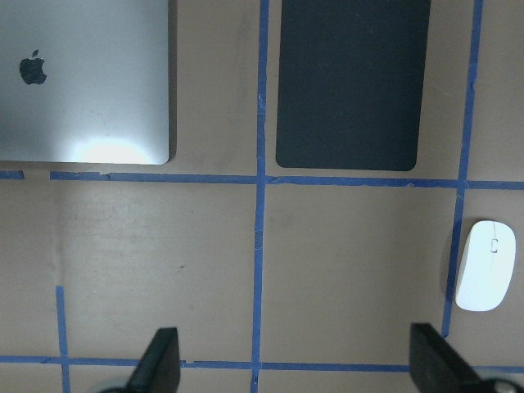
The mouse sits 0.383 meters from the gripper's fingertips.
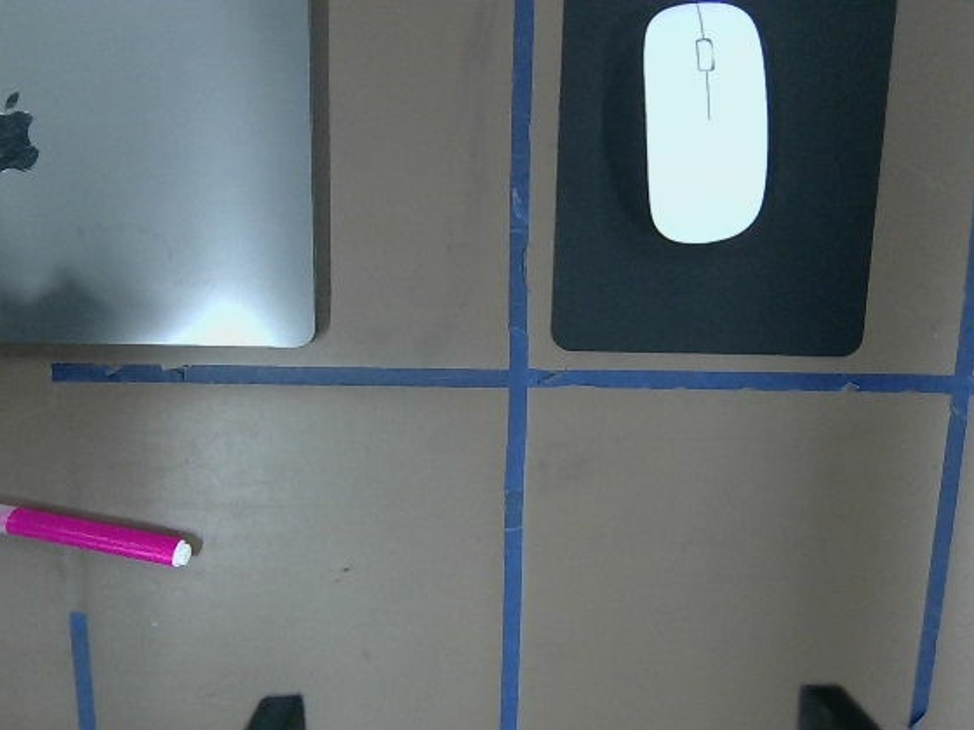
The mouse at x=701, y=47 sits 0.333 meters from the gripper's fingertips.
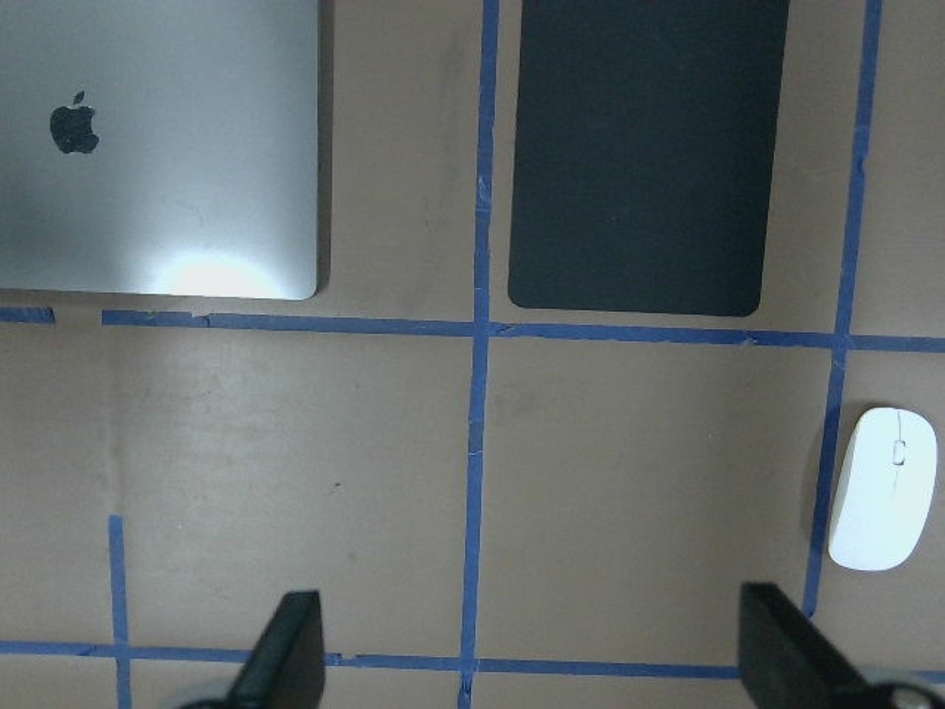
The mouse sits 0.389 meters from the gripper's fingertips.
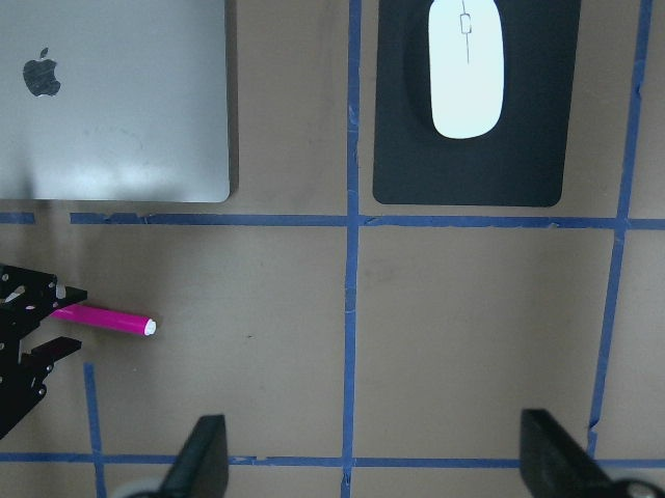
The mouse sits 0.322 meters from the gripper's fingertips.
